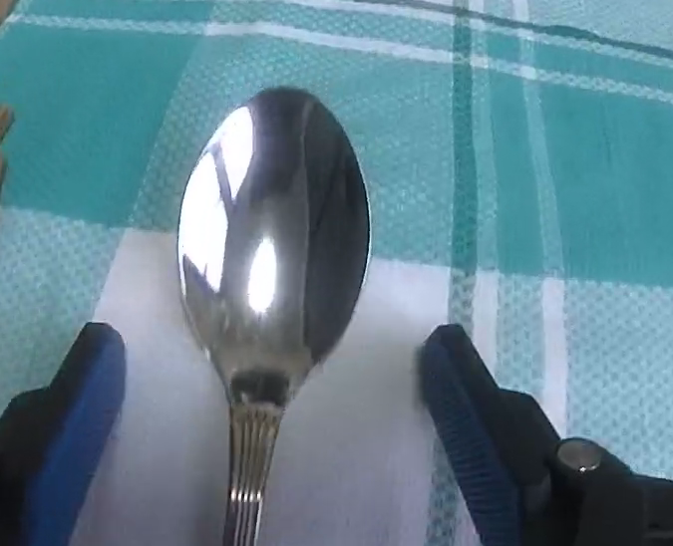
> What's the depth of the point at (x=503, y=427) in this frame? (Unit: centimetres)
~9.1 cm
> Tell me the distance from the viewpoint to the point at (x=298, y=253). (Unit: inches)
~4.6 in
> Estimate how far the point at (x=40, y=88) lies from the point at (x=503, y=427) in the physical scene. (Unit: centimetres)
~14.8 cm
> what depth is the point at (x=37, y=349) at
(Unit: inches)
~4.7 in
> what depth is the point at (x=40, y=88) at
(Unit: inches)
~6.1 in
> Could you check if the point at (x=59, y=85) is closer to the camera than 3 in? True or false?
false
